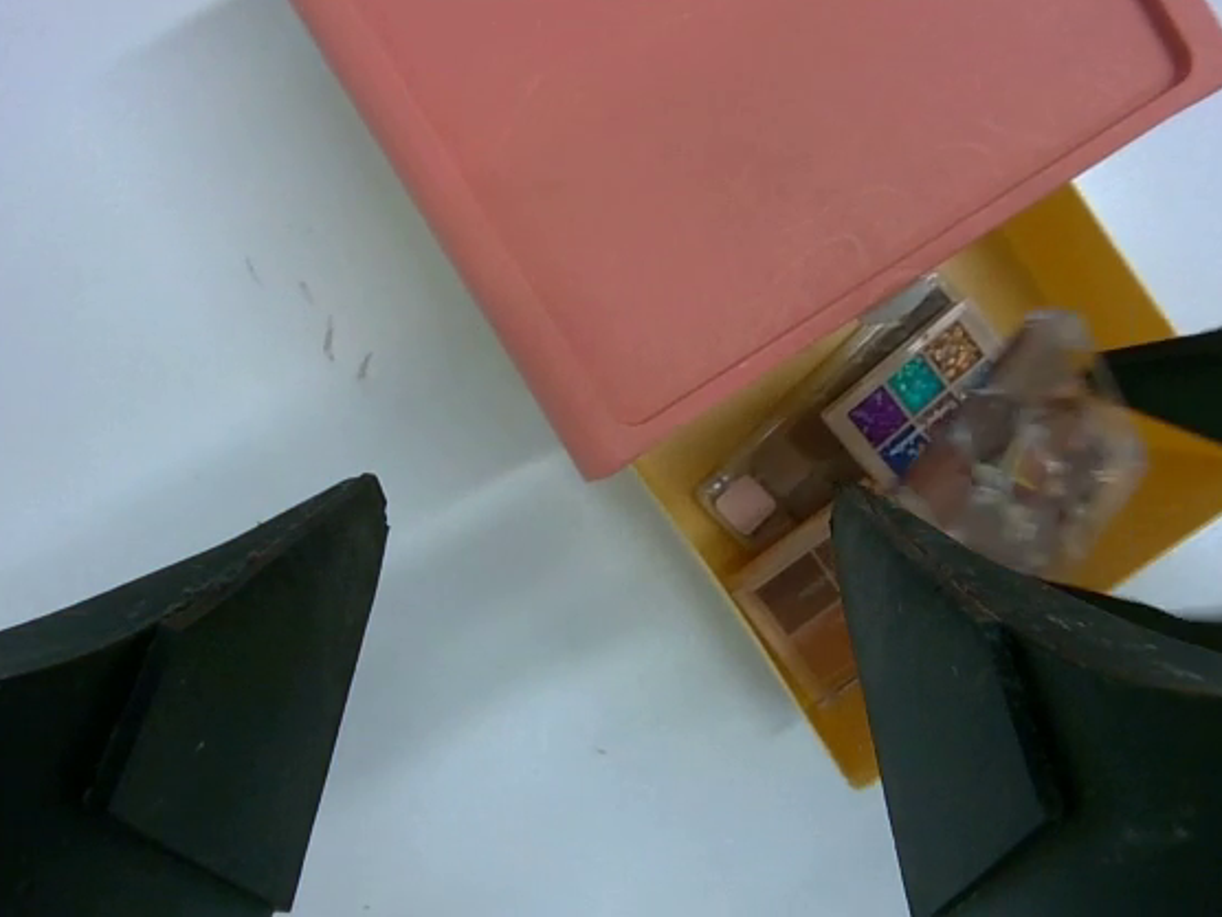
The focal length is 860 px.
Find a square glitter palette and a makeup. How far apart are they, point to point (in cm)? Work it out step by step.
Square glitter palette: at (889, 416), depth ≈ 33.5 cm
Makeup: at (785, 588), depth ≈ 34.0 cm
Difference across the image ≈ 7.8 cm
Depth difference = 34.0 − 33.5 = 0.5 cm
Straight-line distance = √(difference across the image² + depth difference²) = √(7.8² + 0.5²) = 7.8 cm
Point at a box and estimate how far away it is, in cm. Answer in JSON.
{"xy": [1049, 258], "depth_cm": 34.1}
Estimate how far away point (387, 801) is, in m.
0.35
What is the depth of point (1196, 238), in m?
0.36
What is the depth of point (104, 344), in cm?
33.8
